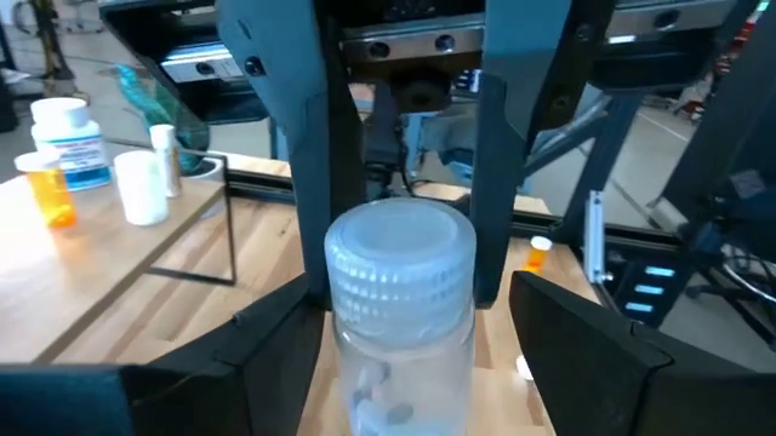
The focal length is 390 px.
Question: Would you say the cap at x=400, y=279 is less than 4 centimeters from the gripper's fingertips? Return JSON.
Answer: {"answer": true}

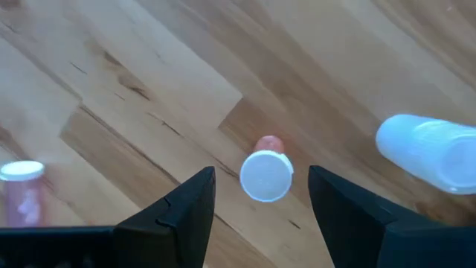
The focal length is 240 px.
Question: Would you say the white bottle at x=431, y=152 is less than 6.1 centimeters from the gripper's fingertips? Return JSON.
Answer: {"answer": false}

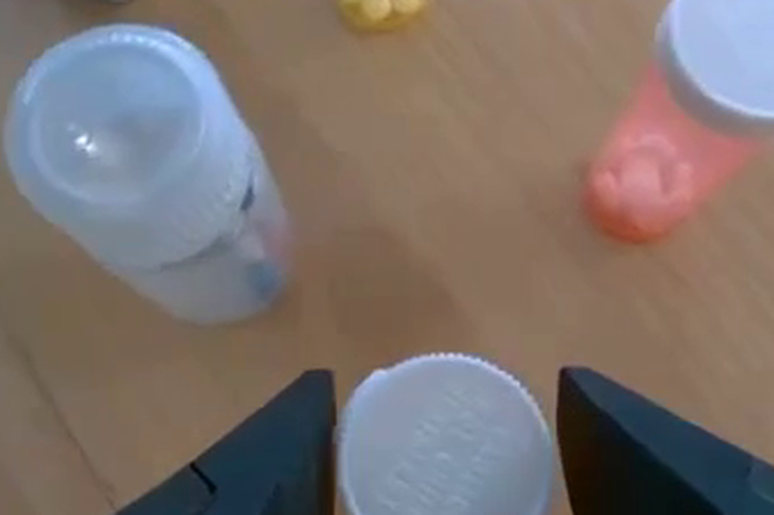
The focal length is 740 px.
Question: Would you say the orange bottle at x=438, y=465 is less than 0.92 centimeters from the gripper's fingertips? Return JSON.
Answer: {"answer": false}

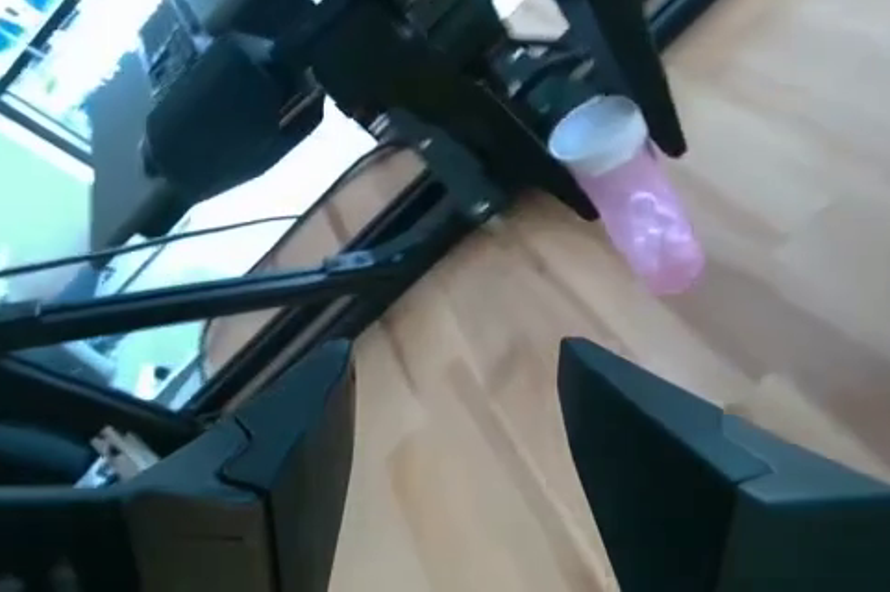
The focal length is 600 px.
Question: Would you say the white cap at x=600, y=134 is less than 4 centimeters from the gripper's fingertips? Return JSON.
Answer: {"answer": false}

